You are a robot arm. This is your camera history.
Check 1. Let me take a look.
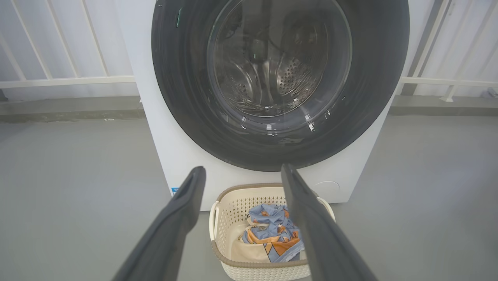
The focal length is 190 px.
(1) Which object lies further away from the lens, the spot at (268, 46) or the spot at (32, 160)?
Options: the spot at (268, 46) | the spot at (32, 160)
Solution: the spot at (32, 160)
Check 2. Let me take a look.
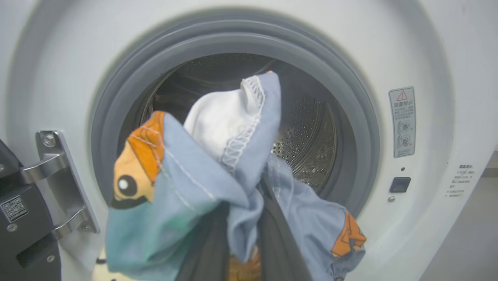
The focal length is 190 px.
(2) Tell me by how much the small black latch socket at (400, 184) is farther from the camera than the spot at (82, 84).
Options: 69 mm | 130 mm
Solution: 69 mm
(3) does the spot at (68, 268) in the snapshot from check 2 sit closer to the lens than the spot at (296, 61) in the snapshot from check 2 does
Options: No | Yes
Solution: No
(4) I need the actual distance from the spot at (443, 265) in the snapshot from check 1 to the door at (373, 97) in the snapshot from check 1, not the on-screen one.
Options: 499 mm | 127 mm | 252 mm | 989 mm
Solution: 499 mm
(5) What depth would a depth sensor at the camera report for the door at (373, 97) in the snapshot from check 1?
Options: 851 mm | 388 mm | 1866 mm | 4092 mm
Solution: 388 mm
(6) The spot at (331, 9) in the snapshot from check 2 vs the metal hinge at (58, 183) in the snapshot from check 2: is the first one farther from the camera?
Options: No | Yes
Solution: No
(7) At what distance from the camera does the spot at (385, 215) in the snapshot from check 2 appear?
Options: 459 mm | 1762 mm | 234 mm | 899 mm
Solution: 234 mm
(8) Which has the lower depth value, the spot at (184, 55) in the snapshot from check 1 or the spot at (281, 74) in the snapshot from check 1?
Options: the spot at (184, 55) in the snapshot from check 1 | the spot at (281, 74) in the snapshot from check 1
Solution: the spot at (184, 55) in the snapshot from check 1
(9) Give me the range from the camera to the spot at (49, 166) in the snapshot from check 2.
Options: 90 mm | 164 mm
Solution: 164 mm
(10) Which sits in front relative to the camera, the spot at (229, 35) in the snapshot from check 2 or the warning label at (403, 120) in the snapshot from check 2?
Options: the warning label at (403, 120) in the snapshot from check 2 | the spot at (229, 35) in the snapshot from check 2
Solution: the spot at (229, 35) in the snapshot from check 2
